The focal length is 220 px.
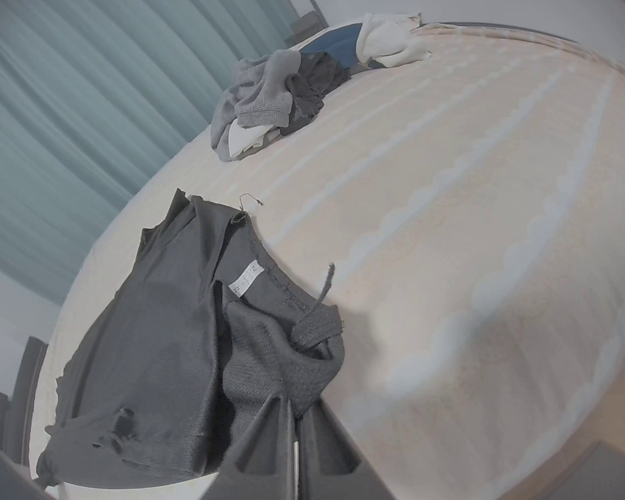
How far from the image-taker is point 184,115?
3.884 ft

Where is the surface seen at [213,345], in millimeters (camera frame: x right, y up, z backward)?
(-69, -66, -134)

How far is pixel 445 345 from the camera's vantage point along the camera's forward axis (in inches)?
3.62

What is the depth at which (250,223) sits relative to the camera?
0.682ft

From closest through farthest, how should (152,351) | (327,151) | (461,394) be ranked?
(461,394)
(152,351)
(327,151)

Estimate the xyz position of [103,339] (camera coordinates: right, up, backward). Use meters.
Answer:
(-0.322, -0.130, -0.229)

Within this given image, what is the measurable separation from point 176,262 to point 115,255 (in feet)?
1.425

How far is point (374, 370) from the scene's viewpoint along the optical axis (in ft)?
0.325

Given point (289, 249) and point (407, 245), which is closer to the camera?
point (407, 245)

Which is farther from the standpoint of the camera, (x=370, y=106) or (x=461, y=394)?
(x=370, y=106)

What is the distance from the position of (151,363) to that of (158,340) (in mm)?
25

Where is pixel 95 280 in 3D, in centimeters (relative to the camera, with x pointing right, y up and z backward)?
(-66.5, -7.4, -47.5)

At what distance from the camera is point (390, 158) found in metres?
0.195

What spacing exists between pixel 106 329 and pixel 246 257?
29.5cm

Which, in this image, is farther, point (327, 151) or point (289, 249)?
point (327, 151)

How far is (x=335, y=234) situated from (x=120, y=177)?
1769 millimetres

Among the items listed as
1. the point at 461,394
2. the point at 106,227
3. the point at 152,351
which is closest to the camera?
the point at 461,394

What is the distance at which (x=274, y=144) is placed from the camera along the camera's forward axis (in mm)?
343

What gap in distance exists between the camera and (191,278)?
206mm

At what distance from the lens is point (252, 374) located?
0.367ft

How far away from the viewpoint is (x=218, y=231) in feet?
0.750

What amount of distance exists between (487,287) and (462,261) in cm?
2.0

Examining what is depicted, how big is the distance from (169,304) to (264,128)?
0.944 ft
